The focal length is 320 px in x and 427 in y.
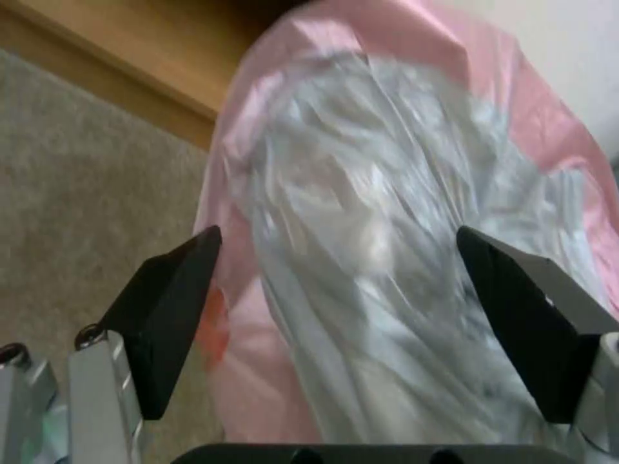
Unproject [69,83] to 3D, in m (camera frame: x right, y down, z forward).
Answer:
(-0.286, -0.132, 0.370)

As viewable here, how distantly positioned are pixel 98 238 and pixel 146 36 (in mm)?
186

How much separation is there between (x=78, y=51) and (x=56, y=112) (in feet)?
0.19

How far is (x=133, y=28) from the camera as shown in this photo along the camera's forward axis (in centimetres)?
36.7

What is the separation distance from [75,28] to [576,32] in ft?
2.76

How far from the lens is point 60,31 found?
32.6 centimetres

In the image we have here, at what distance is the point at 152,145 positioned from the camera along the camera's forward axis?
391 mm

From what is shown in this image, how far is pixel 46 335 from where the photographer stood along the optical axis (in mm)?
275

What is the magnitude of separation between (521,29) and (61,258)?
799mm

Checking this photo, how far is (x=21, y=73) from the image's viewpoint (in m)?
0.35

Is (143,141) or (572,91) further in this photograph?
(572,91)

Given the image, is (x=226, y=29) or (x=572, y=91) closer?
(x=226, y=29)

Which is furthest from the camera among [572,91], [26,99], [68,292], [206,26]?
[572,91]

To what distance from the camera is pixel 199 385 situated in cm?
31.9

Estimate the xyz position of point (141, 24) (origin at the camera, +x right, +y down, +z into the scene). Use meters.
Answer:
(-0.202, -0.187, 0.375)

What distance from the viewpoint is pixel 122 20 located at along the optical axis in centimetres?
36.3

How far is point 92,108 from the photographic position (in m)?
0.37
